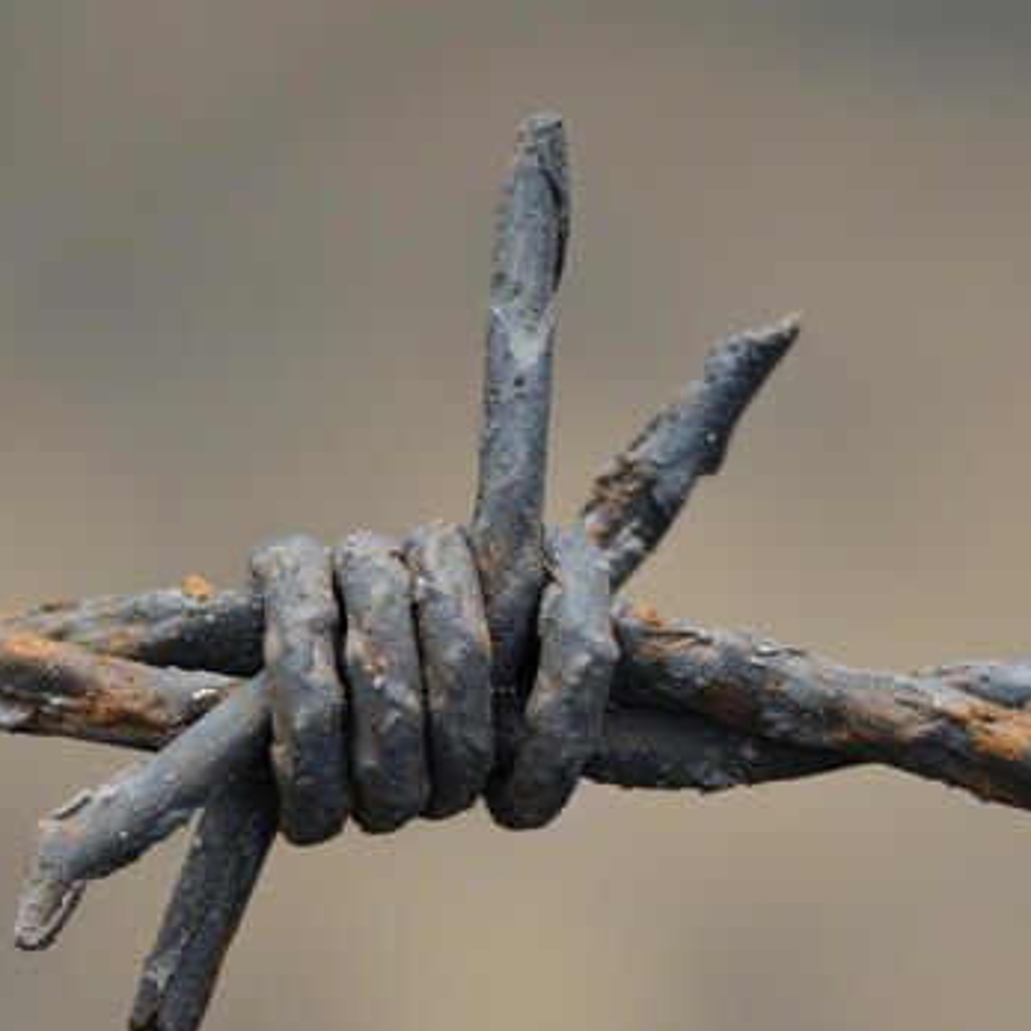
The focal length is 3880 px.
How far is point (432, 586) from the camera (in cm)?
13.4
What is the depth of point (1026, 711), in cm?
14.4
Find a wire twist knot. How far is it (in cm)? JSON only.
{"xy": [423, 681], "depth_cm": 13.4}
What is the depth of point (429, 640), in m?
0.134
